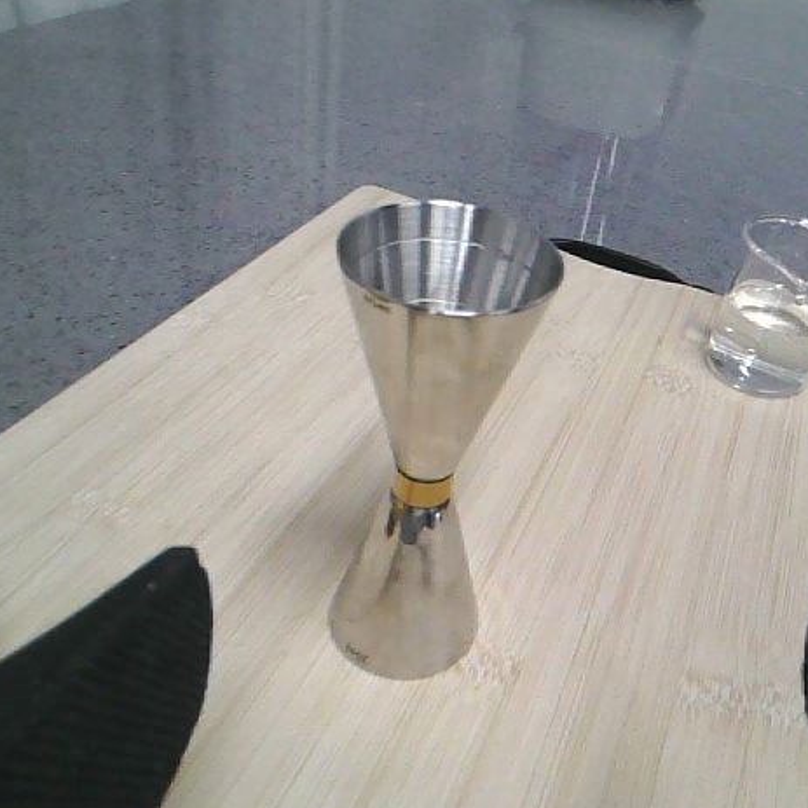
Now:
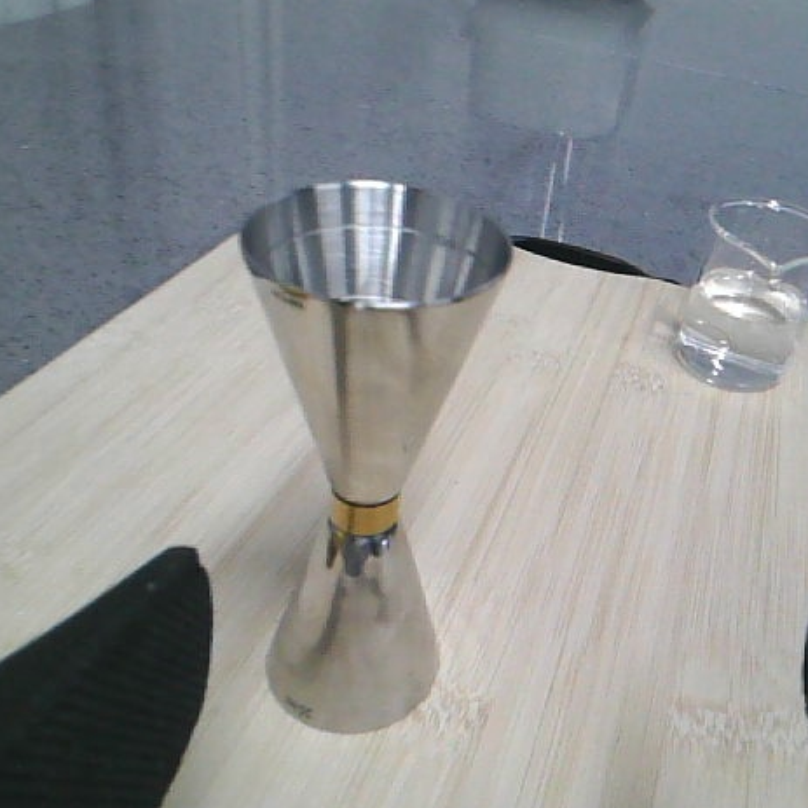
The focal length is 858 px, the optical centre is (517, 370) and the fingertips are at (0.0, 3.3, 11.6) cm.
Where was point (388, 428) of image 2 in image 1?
[449, 417]
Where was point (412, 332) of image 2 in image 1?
[475, 336]
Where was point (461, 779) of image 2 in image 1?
[495, 723]
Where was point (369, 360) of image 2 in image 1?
[437, 358]
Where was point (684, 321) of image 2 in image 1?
[715, 329]
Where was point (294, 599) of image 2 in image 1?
[355, 559]
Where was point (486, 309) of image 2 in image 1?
[538, 318]
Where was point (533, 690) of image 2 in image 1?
[559, 653]
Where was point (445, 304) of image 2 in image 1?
[505, 314]
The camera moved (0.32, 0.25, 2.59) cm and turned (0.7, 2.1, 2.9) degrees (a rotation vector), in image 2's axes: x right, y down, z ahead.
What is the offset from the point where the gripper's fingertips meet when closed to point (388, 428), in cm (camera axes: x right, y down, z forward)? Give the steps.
In image 1: (449, 417)
Lens distortion: small
Without the rotation = (449, 417) rotated by (-0.7, -2.1, -2.9) degrees = (420, 432)
Parallax in x = 420 − 388 = 32 px
Pixels from centre = 420 − 517 = -97 px
Depth = (focal length × move right − pixels from centre × move ahead) / parallax = (858 × 0.32 − (-97) × 2.59) / 32 = (274.56 − (-251.23)) / 32 = 525.79 / 32 = 16.4 cm
Right of the camera = (x − centre x) × depth / focal length = (388 − 517) × 16.4 / 858 = -2.5 cm
Down from the camera = (y − centre y) × depth / focal length = (428 − 370) × 16.4 / 858 = 1.1 cm
Offset = (right, down, depth) − fingertips = (-2.5, 1.1, 16.4) − (0.0, 3.3, 11.6) = (-2.5, -2.2, 4.8) cm
Would closing now pinch that exact spot? no
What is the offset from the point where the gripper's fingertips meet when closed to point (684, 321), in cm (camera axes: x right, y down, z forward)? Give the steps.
In image 1: (715, 329)
Lens distortion: small, but the shift is too small to rely on once the turn is undone
Estimated depth ≈ 34.3 cm
Right of the camera = (x − centre x) × depth / focal length = (684 − 517) × 34.3 / 858 = 6.7 cm
Down from the camera = (y − centre y) × depth / focal length = (321 − 370) × 34.3 / 858 = -2.0 cm
Offset = (right, down, depth) − fingertips = (6.7, -2.0, 34.3) − (0.0, 3.3, 11.6) = (6.7, -5.3, 22.7) cm
Would closing now pinch that exact spot? no
